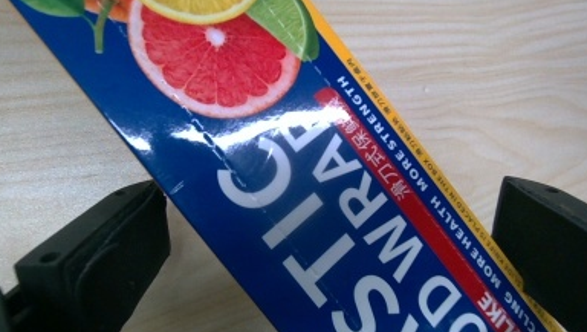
what depth is the spot at pixel (538,222) at
[inches] Leave out the unit. 2.8
what depth is the box at (294,175) at
[inches] Leave out the unit. 2.5
what depth is the spot at pixel (574,185) at
[inches] Leave out the unit. 6.5
what depth is the spot at pixel (327,81) at
[inches] Leave out the unit. 2.8
